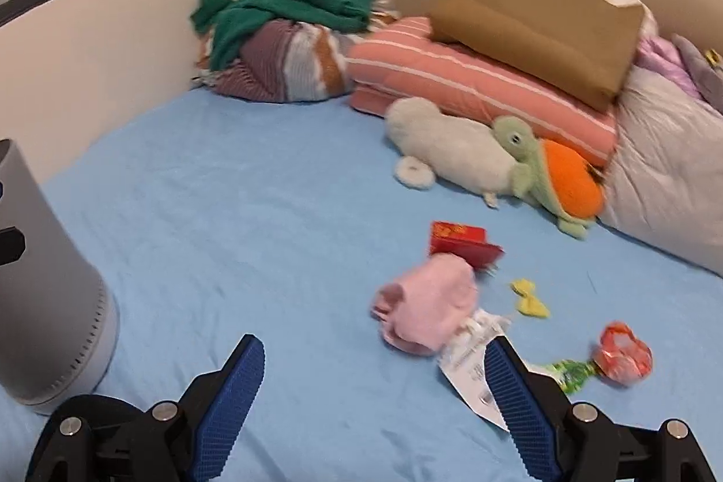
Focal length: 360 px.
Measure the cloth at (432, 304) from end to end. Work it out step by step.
True size ≈ 12.8 cm
Edge pixels: (383, 336), (474, 278)
Size in pixels = √((474 - 383)² + (336 - 278)²) = 108 px
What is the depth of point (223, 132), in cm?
76.2
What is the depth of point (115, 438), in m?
0.061
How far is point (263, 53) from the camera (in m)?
0.779
